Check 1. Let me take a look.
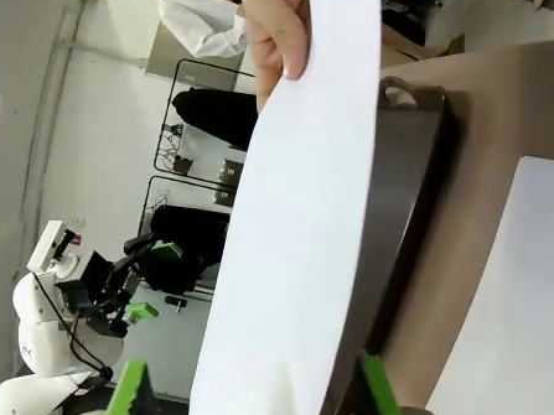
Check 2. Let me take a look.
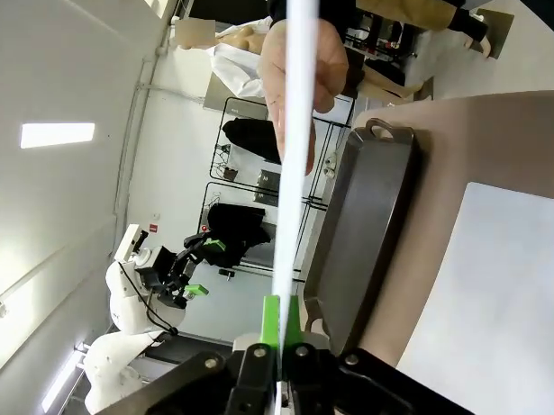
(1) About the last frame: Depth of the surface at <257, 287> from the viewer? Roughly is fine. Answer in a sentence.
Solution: The distance between the lens and the surface at <257, 287> is 4.6 m.
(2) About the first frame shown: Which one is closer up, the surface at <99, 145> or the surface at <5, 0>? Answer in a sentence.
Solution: Depth-wise, of the surface at <99, 145> and the surface at <5, 0>, the nearer is the surface at <5, 0>.
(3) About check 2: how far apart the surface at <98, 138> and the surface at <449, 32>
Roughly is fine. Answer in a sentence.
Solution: The straight-line distance between the surface at <98, 138> and the surface at <449, 32> is 3.4 m.
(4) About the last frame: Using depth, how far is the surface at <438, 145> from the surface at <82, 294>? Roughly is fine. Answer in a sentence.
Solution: Measured point to point, the surface at <438, 145> and the surface at <82, 294> are 4.1 m apart.
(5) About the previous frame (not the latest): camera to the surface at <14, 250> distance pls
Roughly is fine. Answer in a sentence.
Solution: From where the picture was taken, the surface at <14, 250> is about 3.9 m away.
